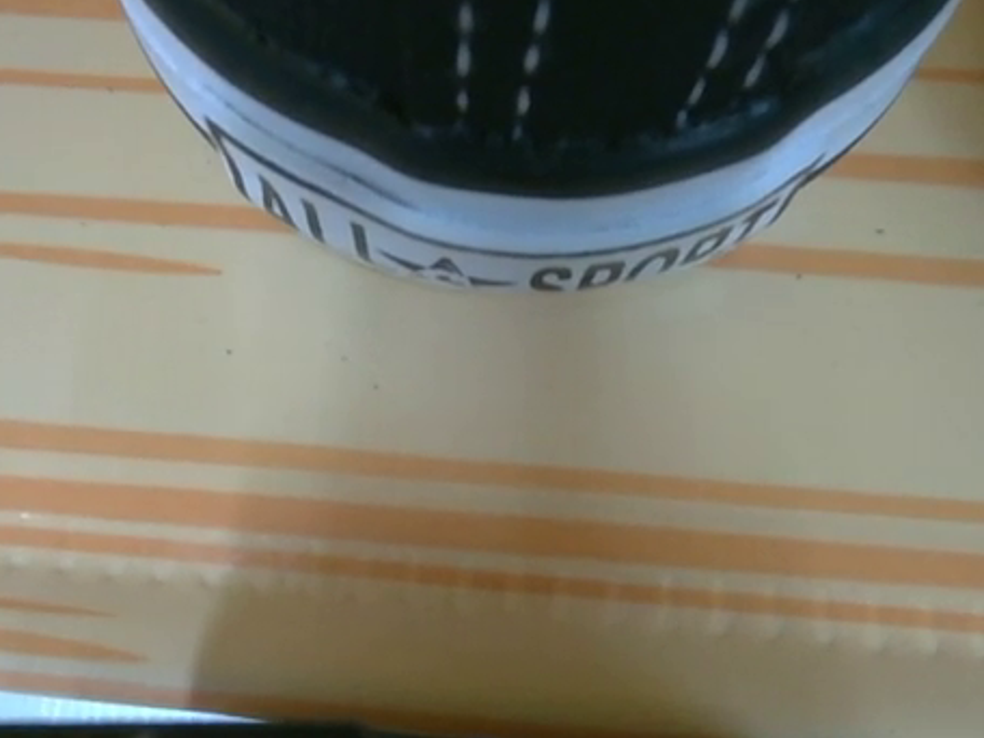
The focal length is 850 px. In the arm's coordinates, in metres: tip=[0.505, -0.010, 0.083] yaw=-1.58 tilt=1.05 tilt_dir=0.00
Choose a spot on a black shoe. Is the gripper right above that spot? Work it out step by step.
Black shoe: pixel (531, 57)
Going straight down, the gripper lands at: (490, 575)
Error right in the image: about 0.006 m
Error up in the image: about 0.019 m
Image right, in the arm's axes = (cos(yaw), sin(yaw)) = (cos(-1.58), sin(-1.58)) = (-0.009, -1.000)
Image up, in the arm's axes = (-sin(yaw), cos(yaw)) = (1.000, -0.009)
Move = error right * image right + error up * image up = 0.006 * (-0.009, -1.000) + 0.019 * (1.000, -0.009) = (0.019, -0.006) m
New position = tip + move = (0.505, -0.010) + (0.019, -0.006) = (0.524, -0.016) m
Length of the move = sqrt(0.019^2 + (-0.006)^2) = 0.01992 m
Lined up (within 0.02 m)? 0.01992 < 0.02, so yes
